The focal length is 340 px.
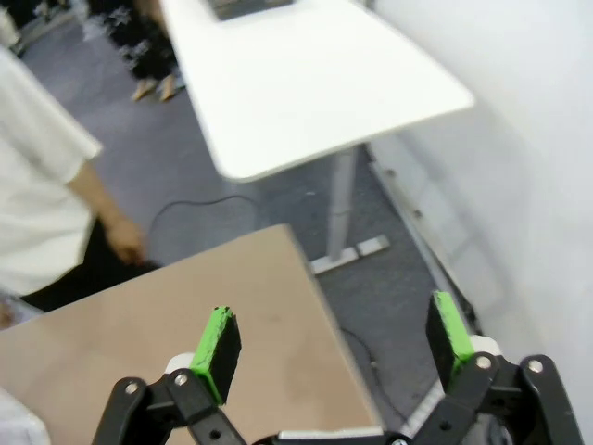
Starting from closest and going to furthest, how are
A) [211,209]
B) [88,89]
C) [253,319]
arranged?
[253,319]
[211,209]
[88,89]

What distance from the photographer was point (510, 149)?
0.751 metres

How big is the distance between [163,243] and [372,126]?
4.128ft

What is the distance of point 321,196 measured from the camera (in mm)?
1696

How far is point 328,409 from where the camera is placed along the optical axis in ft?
1.205

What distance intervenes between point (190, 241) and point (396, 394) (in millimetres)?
1148

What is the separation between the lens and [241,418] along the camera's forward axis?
361 mm

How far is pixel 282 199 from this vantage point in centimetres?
168.0

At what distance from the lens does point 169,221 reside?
161.4 cm

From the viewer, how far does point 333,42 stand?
2.551 ft

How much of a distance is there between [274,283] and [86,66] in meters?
3.388

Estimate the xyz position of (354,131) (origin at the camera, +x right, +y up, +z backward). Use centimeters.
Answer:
(9.9, 18.4, -60.9)

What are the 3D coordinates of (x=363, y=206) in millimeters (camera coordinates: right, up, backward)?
(311, 116, -1664)

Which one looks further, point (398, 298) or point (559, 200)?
point (398, 298)

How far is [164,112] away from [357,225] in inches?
59.75

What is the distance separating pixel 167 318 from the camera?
424 millimetres

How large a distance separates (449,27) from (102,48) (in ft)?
11.296

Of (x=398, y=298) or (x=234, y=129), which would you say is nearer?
(x=234, y=129)

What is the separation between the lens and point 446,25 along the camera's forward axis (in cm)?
77.5

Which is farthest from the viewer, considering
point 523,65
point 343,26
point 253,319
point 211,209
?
point 211,209

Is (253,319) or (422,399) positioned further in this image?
(422,399)

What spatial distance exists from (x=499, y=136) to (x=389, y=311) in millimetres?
874

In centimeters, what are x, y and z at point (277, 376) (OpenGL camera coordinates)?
(-3.0, -18.2, -39.0)
